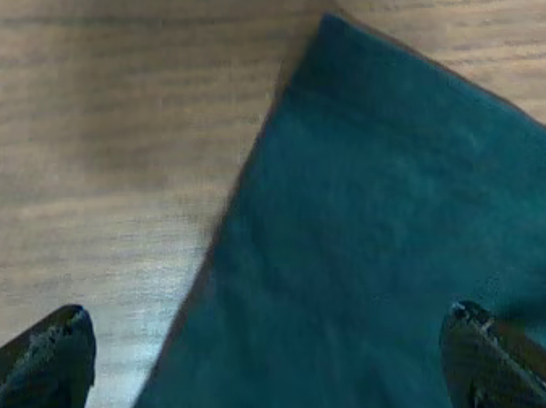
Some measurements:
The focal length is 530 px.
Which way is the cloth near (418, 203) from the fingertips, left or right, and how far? It comes to 5.0 centimetres to the right.
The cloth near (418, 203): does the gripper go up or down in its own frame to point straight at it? Shift down.
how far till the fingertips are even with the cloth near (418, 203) Approx. 7.6 centimetres.
